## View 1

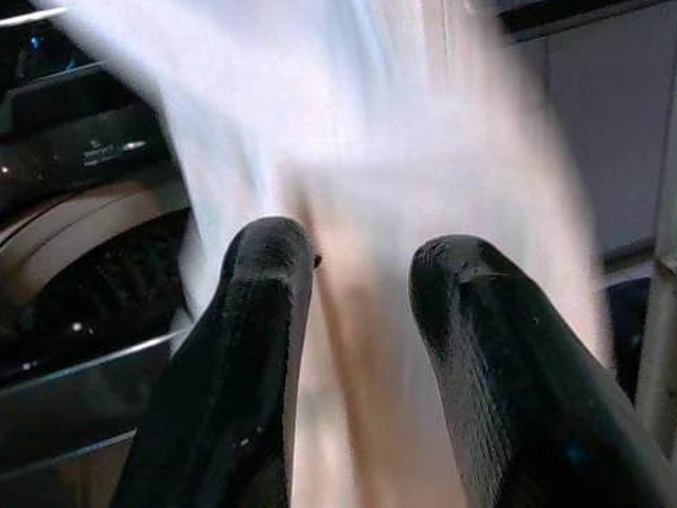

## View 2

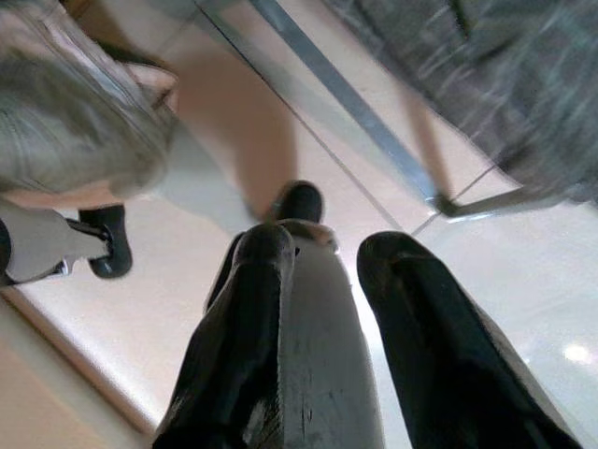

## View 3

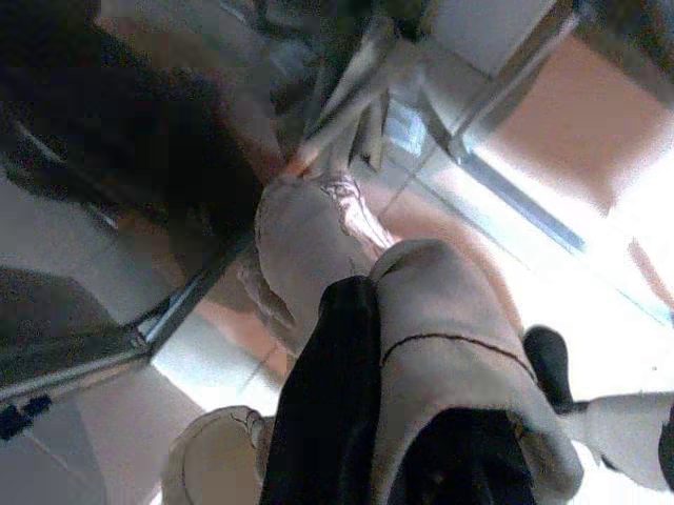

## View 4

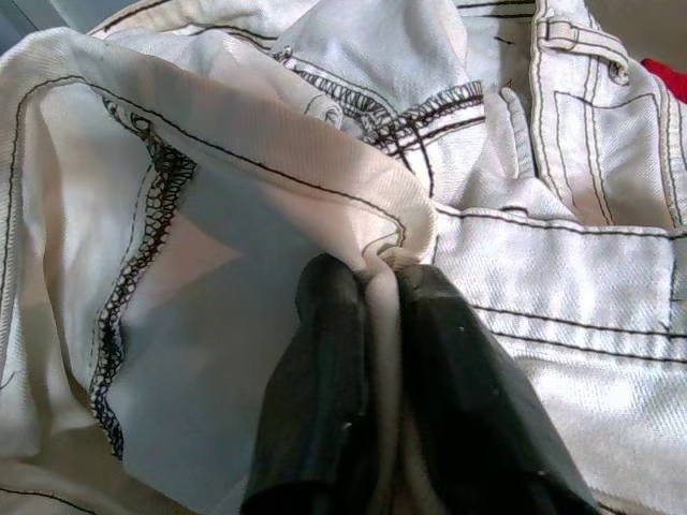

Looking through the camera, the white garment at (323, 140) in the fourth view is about eight centimetres away.
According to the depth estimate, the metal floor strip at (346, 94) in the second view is sixty-one centimetres from the camera.
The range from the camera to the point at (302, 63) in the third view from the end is sixty-one centimetres.
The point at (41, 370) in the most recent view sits fourteen centimetres from the camera.
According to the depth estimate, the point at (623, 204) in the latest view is twelve centimetres from the camera.
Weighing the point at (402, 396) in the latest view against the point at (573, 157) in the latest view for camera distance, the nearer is the point at (402, 396) in the latest view.
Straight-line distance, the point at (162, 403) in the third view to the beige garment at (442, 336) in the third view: sixty centimetres.
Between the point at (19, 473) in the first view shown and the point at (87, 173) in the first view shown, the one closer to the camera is the point at (19, 473) in the first view shown.
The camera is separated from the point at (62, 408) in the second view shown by sixty-nine centimetres.
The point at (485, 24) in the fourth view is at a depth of fourteen centimetres.
